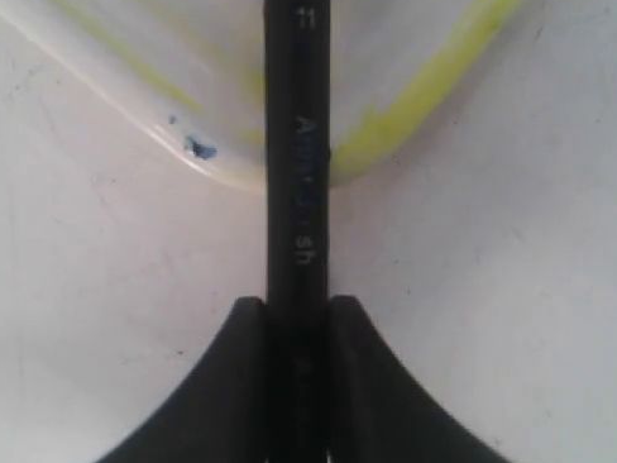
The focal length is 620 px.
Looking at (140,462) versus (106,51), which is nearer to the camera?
(140,462)

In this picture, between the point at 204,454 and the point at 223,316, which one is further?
the point at 223,316

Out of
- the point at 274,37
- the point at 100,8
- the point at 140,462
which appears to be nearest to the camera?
the point at 140,462

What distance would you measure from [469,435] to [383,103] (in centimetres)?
6.9

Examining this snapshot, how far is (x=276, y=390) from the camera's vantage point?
0.351 feet

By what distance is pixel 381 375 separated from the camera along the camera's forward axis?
0.297 ft

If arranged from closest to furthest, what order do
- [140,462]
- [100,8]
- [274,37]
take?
[140,462]
[274,37]
[100,8]

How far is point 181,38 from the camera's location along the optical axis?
12.2cm

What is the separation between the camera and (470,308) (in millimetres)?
135

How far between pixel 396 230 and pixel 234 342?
0.05m

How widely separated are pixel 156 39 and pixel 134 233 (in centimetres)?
3.9

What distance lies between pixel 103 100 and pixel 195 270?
0.128 feet

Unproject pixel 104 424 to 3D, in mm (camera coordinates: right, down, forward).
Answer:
(-41, 38, 127)

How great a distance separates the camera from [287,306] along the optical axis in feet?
0.34

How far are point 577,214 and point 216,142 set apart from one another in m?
0.08

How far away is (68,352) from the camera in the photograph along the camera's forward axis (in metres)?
0.13

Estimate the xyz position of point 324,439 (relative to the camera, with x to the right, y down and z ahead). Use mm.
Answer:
(3, 35, 109)

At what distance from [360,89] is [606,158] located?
0.06 m

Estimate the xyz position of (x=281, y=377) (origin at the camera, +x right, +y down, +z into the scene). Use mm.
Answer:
(-5, 24, 107)

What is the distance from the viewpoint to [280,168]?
0.10 meters

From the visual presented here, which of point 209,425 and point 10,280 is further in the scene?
point 10,280

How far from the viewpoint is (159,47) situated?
0.394 ft

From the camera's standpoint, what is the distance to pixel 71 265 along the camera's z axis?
0.407ft
